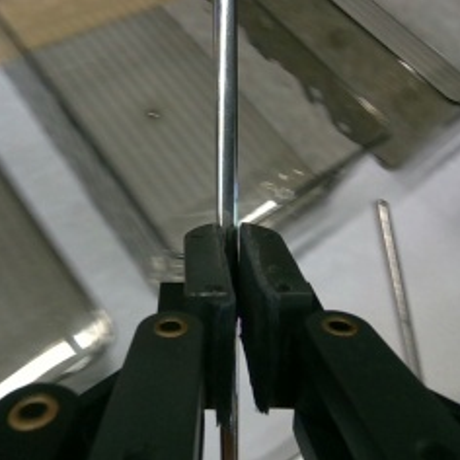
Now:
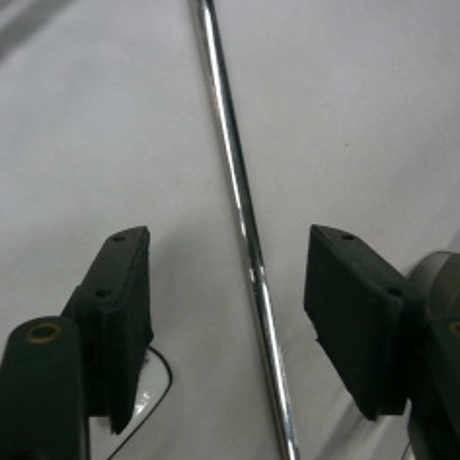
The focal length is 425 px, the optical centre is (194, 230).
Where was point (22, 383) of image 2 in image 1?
on the gripper
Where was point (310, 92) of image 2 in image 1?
[440, 290]
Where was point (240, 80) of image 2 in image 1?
[406, 280]
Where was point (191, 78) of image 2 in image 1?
[383, 276]
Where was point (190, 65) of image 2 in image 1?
[383, 269]
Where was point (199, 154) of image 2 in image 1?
[388, 312]
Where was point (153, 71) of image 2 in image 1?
[366, 270]
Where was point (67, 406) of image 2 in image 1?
on the gripper
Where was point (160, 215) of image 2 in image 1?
hidden
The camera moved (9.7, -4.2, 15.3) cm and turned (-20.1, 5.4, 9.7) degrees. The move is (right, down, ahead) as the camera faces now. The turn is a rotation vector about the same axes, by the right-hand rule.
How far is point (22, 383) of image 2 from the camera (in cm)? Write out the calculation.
In image 1: it moves with the camera, so can't triangulate
Estimated depth ≈ 5.6 cm
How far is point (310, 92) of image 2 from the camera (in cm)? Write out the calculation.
In image 1: (440, 290)
Lens distortion: small
Without the rotation = (440, 290) rotated by (20.1, -5.4, -9.7) degrees = (389, 102)
Disparity in x = 389 − 310 = 79 px
Pixels from centre = 389 − 194 = 195 px
Depth = (focal length × move right − pixels from centre × move ahead) / disparity = (425 × 9.7 − 195 × 15.3) / 79 = (4122.5 − 2983.5) / 79 = 1139 / 79 = 14.4 cm
